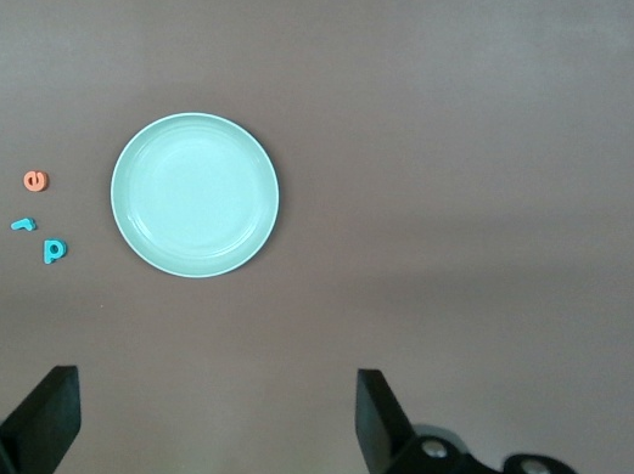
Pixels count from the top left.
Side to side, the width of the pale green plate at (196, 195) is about twenty centimetres.
